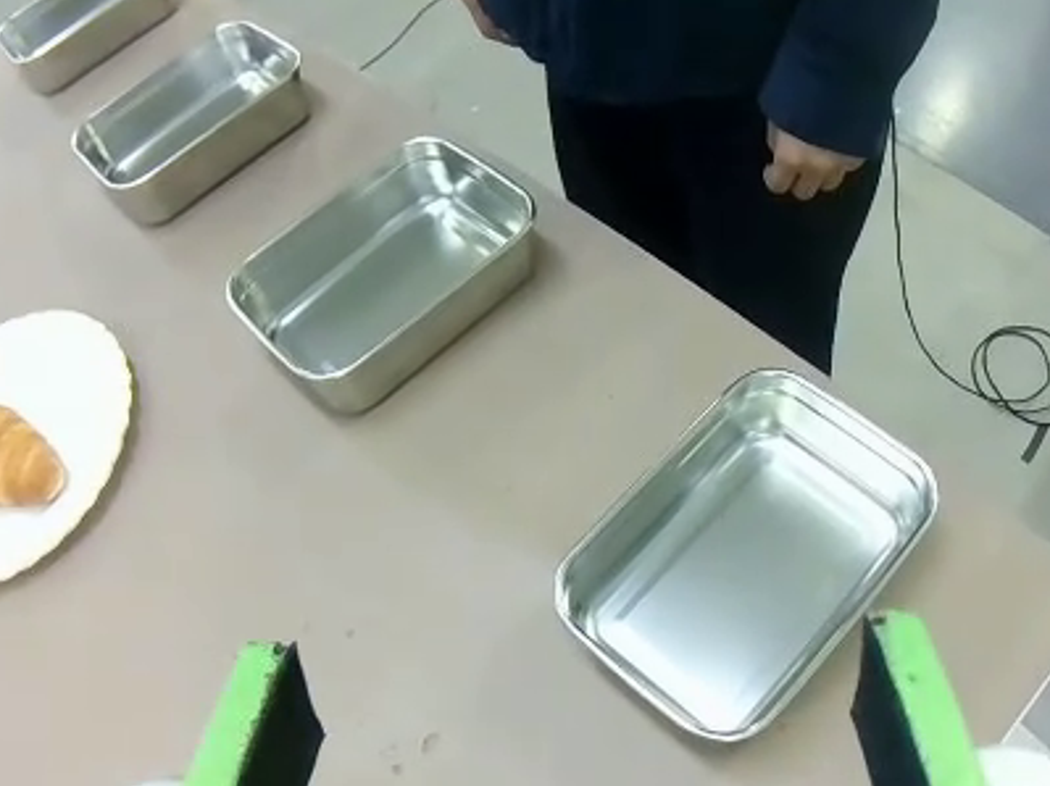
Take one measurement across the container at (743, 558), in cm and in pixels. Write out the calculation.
True size ≈ 13.0 cm
Opposite edges: (655, 468), (844, 633)
Size in the image = sqrt((844 - 655)^2 + (633 - 468)^2) = 251 px
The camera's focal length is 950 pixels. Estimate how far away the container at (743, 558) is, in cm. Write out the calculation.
Distance = focal length * true size / size in the image = 950 * 13.0 / 251 = 49.2 cm
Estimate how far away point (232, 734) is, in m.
0.111
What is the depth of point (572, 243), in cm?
63.1
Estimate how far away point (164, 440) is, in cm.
58.9
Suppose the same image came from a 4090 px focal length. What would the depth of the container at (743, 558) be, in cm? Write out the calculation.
Distance = focal length * true size / size in the image = 4090 * 13.0 / 251 = 211.8 cm
